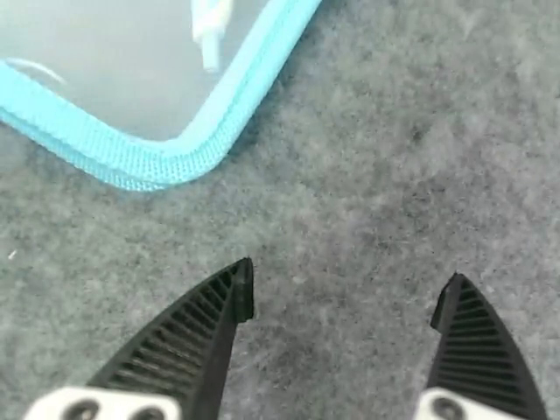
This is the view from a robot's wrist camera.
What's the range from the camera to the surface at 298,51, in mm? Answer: 145
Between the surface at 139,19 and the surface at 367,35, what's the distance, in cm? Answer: 8.1
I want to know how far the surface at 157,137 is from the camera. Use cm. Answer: 13.4
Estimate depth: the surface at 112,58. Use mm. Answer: 134
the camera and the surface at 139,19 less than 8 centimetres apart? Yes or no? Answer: No.
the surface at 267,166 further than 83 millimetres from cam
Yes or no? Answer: Yes.
